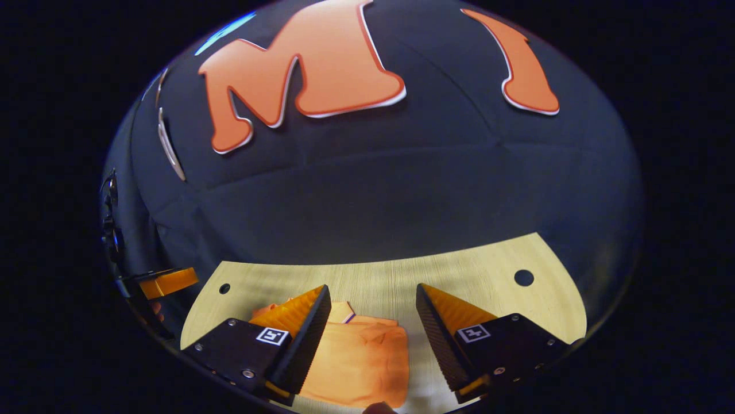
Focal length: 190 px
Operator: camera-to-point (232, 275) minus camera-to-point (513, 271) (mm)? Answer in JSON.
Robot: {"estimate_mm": 163}
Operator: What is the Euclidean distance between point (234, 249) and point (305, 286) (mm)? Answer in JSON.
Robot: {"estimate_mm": 266}
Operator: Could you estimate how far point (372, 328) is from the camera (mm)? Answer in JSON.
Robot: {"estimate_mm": 279}
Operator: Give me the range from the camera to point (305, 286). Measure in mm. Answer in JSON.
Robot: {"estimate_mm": 407}
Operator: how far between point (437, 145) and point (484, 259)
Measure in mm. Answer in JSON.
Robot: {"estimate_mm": 329}
